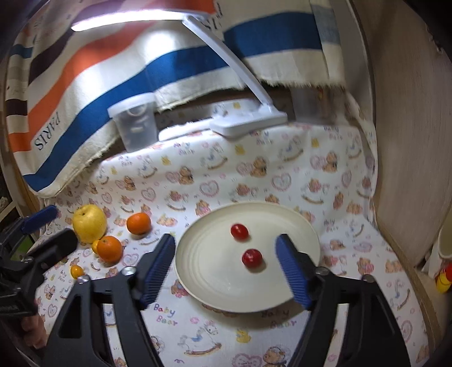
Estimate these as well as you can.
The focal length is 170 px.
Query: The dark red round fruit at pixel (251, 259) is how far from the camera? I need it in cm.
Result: Approximately 20.0 cm
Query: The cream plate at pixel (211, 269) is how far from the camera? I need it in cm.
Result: Approximately 21.7 cm
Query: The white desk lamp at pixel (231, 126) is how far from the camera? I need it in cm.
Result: Approximately 25.1 cm
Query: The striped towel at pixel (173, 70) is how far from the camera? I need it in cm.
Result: Approximately 25.4 cm
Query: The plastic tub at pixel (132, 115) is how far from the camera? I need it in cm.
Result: Approximately 27.3 cm
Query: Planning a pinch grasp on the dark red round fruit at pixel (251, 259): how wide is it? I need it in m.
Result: Approximately 0.026 m
